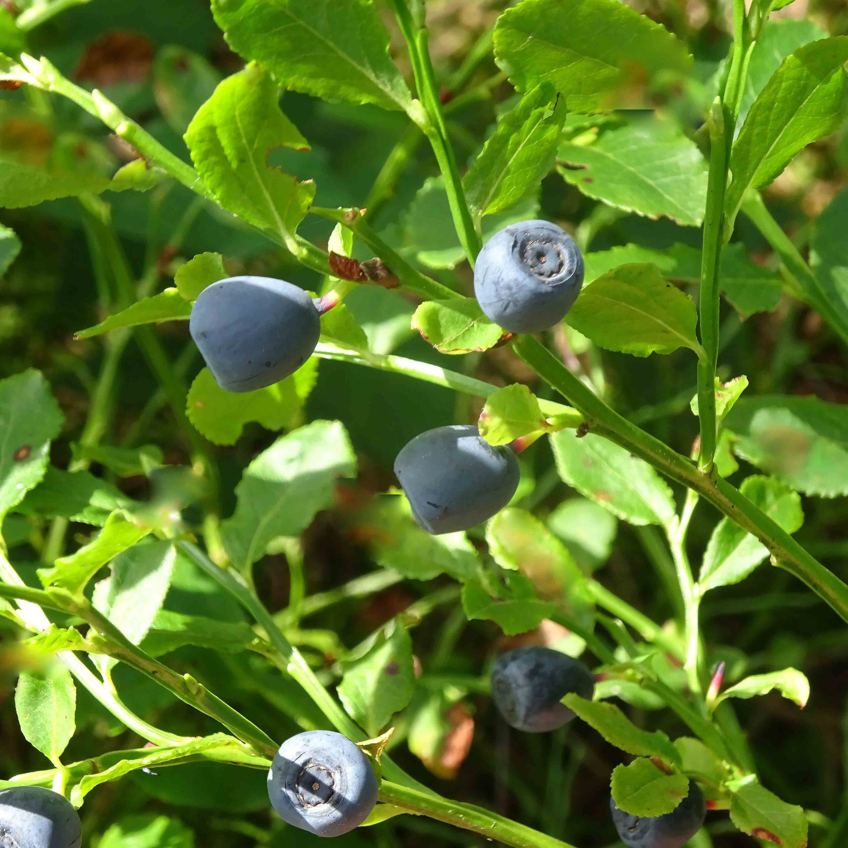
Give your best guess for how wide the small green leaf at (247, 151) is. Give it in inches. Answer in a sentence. The small green leaf at (247, 151) has a width of 0.3 in.
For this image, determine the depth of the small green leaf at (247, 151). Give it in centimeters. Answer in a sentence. From the lens, the small green leaf at (247, 151) is about 9.7 cm away.
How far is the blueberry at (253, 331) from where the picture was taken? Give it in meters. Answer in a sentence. The z-distance from the camera to the blueberry at (253, 331) is 0.097 m.
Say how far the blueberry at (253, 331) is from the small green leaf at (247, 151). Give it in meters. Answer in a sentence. Taking depth into account, the blueberry at (253, 331) and the small green leaf at (247, 151) are 0.012 m apart.
